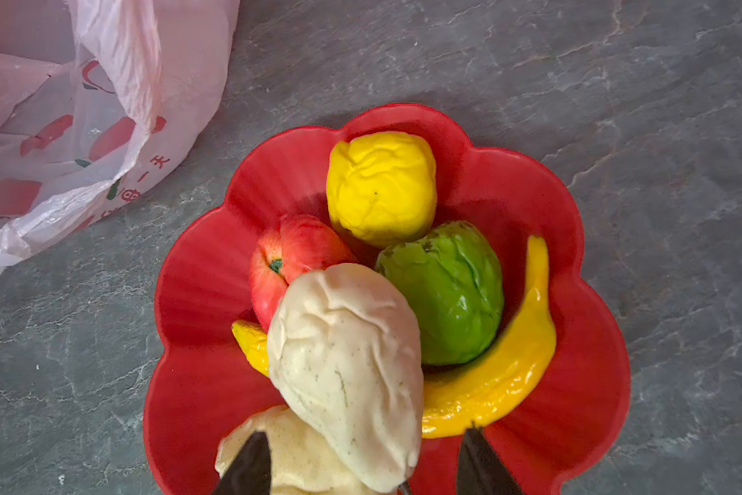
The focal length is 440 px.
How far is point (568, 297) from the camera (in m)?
0.220
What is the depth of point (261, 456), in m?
0.087
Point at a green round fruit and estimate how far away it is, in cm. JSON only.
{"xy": [445, 270], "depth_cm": 21.5}
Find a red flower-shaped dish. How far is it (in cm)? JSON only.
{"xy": [501, 191], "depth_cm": 25.9}
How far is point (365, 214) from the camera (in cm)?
24.3
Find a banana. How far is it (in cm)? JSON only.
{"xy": [475, 391], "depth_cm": 21.7}
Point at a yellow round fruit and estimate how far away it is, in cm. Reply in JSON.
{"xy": [380, 180], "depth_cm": 23.7}
